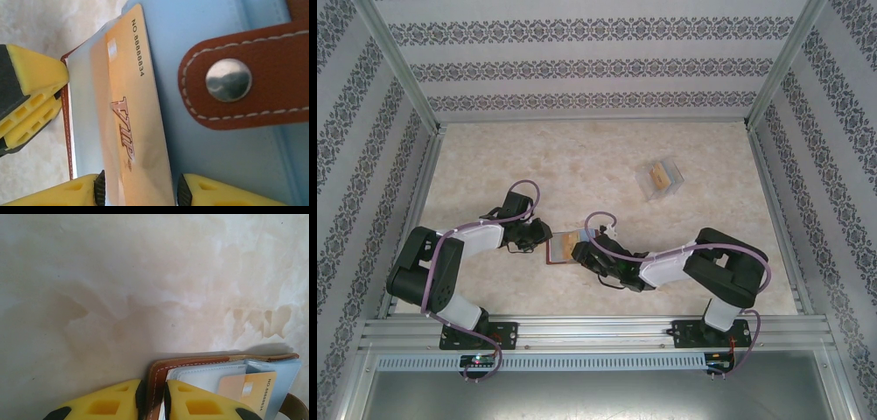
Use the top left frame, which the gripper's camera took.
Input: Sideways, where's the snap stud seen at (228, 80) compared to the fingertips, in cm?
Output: right 2.0
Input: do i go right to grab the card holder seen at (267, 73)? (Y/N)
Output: Y
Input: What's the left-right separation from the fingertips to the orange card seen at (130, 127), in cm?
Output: left 0.5
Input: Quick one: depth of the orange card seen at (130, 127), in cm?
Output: 11.0
